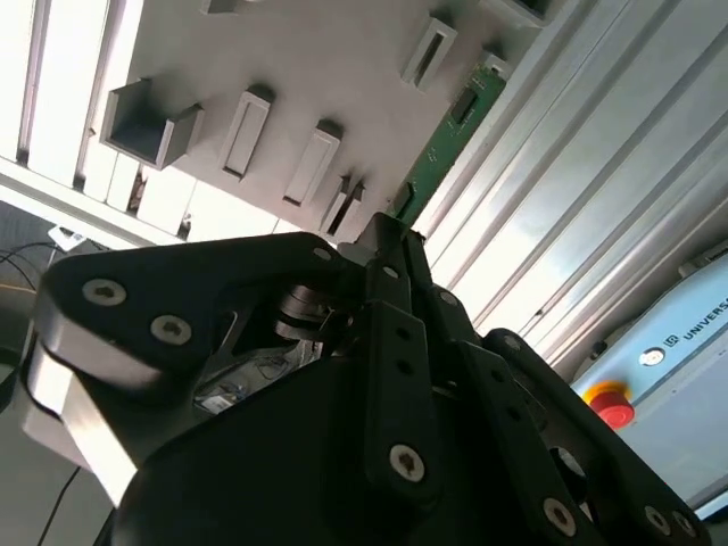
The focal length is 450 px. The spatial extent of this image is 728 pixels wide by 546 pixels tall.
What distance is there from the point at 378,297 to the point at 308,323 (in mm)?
20

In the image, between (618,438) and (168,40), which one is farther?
(168,40)

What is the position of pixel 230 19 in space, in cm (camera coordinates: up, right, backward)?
(14.5, -7.7, -25.9)

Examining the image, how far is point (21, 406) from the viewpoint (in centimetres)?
8.3

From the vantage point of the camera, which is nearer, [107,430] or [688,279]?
[107,430]

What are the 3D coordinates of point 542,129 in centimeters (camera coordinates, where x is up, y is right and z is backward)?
(9.1, 11.6, -28.9)

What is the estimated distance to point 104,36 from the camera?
0.273 m

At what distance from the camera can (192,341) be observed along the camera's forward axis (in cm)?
7.5

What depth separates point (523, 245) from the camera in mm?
333

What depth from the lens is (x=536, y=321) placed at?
37.2 centimetres

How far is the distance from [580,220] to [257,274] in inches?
11.29

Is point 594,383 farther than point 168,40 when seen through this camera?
Yes

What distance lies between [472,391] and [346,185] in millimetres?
222

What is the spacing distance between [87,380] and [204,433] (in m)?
0.023

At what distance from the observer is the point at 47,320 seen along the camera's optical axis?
0.070 meters

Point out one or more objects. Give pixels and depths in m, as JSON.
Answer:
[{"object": "ram", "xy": [449, 137], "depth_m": 0.166}, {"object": "grey holder plate", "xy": [320, 68], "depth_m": 0.271}, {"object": "red button", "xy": [609, 400], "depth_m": 0.338}]

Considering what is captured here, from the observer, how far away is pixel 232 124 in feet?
0.922

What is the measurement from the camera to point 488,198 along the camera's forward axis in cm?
31.6
